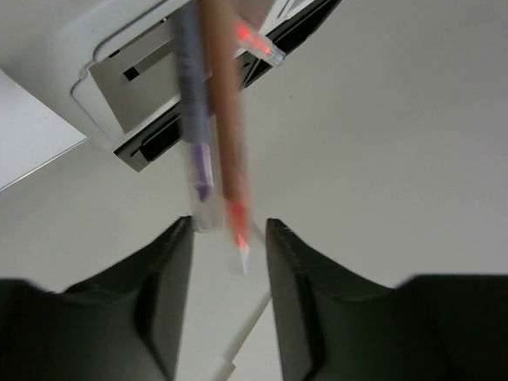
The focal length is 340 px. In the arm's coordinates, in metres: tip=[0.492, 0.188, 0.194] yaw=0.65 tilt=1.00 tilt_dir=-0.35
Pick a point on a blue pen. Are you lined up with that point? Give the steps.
Blue pen: at (194, 124)
Where the gripper would land, going straight down: (218, 208)
Gap right in the picture ≈ 0.017 m (as if seen from straight overhead; perspective puts the point's pixel left of the landing spot)
Gap up in the picture ≈ 0.019 m
Picture right, in the arm's axes = (cos(yaw), sin(yaw)) = (cos(0.65), sin(0.65)) = (0.796, 0.605)
Picture up, in the arm's axes = (-sin(yaw), cos(yaw)) = (-0.605, 0.796)
Move = gap right × picture right + gap up × picture up = 0.017 × (0.796, 0.605) + 0.019 × (-0.605, 0.796) = (0.002, 0.025) m
Goal = tip + move = (0.492, 0.188) + (0.002, 0.025) = (0.494, 0.213) m
Length of the move = √(0.002² + 0.025²) = 0.025 m
Lined up (within 0.02 m)? 0.025 ≥ 0.02, so no
